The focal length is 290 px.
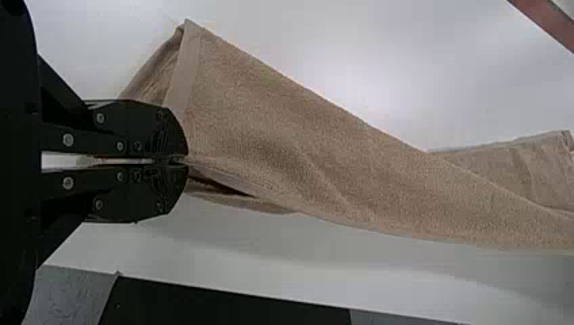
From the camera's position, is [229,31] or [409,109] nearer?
[229,31]

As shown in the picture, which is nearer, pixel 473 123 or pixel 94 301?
pixel 473 123

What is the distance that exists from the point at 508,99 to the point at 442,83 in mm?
171

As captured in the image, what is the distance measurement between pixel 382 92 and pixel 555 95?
18.80 inches

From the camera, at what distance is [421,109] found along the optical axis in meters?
0.41

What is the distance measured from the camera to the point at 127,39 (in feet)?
0.84

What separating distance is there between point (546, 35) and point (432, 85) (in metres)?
0.44

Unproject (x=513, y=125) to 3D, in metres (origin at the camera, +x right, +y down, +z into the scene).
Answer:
(0.390, -0.062, 0.499)

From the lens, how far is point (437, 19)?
47.2 cm

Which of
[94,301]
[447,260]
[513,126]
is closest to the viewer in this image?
[447,260]

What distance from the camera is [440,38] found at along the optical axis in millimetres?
464

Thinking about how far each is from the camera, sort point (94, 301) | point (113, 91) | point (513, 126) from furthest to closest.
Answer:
point (94, 301), point (513, 126), point (113, 91)

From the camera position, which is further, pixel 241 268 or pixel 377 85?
pixel 377 85

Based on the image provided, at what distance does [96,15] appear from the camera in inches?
9.81

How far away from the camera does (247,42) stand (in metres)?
0.31

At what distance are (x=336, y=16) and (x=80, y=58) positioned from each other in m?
0.29

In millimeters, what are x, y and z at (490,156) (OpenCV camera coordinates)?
(296, -7, 423)

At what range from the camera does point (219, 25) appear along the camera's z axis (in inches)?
11.79

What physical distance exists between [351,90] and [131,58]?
0.24 meters

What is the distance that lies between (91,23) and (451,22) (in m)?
0.52

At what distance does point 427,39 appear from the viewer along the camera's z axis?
1.470 ft

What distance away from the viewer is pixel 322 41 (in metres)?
0.35

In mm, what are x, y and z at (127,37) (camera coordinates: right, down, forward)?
(-141, -110, 258)
